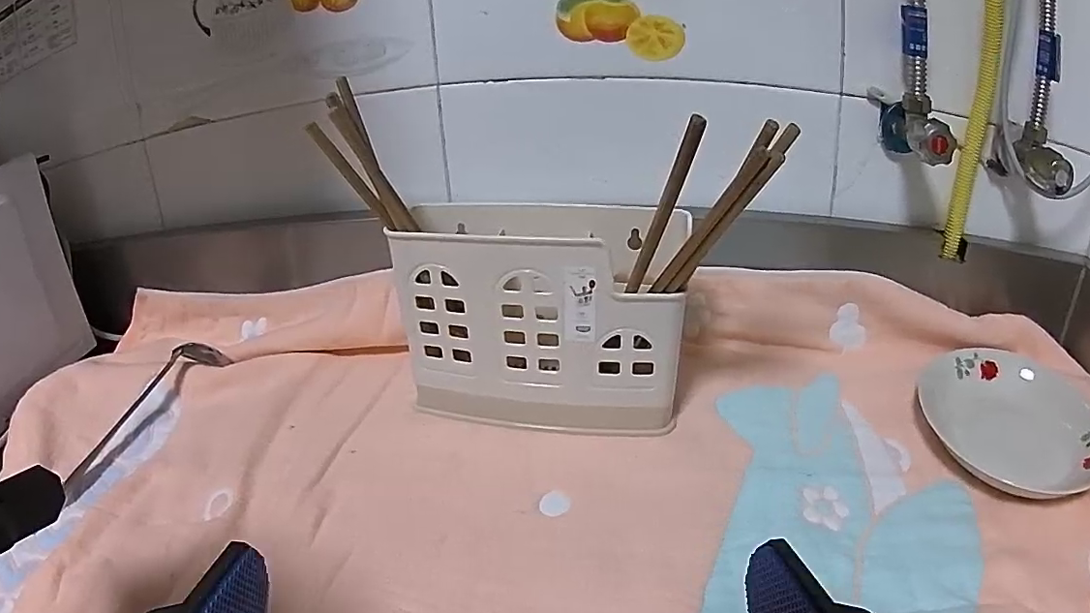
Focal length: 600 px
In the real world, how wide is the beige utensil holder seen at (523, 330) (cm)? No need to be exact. 19 cm
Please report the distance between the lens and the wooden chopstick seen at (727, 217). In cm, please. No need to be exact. 29 cm
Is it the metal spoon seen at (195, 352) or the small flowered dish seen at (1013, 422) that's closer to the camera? The small flowered dish
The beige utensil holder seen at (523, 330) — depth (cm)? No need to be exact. 38 cm
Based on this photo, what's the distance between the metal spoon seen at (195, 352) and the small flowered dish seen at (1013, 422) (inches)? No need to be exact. 28 in
